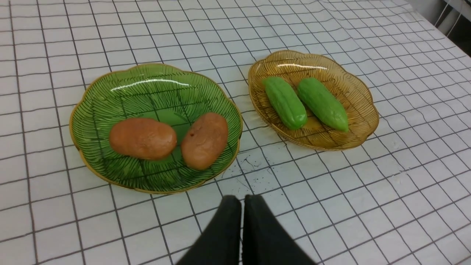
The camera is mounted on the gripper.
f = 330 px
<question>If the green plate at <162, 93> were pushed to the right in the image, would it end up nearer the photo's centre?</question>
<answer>Yes.</answer>
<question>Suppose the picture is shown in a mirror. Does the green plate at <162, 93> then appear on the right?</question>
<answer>Yes.</answer>
